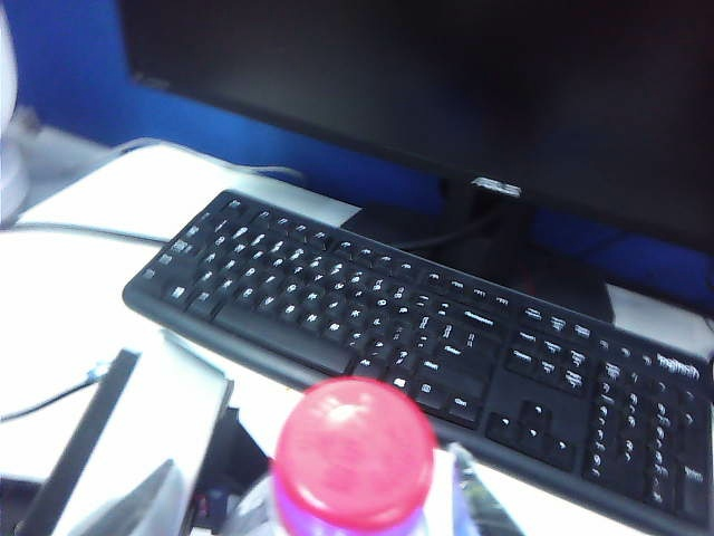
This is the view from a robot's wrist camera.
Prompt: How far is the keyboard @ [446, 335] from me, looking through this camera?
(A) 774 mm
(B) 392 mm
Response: B

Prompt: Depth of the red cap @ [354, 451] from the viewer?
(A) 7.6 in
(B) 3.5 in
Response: B

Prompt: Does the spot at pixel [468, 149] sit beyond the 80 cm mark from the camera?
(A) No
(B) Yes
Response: A

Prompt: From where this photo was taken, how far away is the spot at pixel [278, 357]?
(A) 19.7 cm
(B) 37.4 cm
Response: B

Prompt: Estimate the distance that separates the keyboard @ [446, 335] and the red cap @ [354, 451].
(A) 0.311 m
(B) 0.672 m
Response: A

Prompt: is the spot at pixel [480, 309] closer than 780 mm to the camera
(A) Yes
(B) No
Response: A

